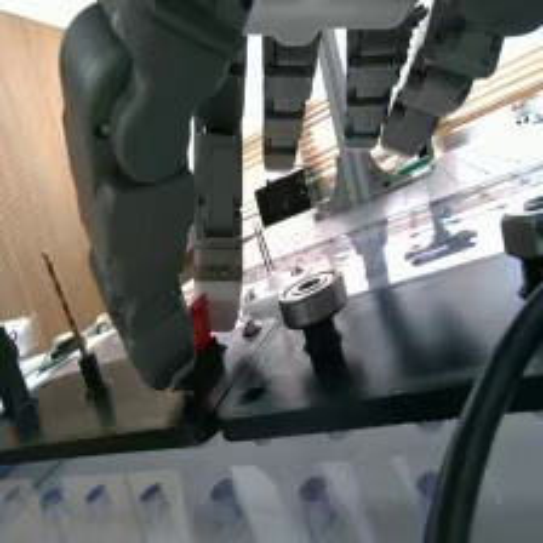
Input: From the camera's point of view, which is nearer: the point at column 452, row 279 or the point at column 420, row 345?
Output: The point at column 420, row 345, I think.
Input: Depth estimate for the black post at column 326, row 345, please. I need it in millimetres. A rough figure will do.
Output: The camera is 111 millimetres from the black post at column 326, row 345.
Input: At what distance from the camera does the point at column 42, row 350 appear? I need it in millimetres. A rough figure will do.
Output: That's 2217 millimetres.
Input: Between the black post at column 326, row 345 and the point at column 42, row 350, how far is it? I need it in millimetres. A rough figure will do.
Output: 2662 millimetres
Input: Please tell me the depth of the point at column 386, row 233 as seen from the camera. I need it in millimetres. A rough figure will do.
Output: It's roughly 256 millimetres from the lens.
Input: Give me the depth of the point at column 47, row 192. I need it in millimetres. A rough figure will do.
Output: The camera is 2431 millimetres from the point at column 47, row 192.
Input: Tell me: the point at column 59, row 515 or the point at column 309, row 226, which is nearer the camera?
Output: The point at column 59, row 515 is nearer the lens.
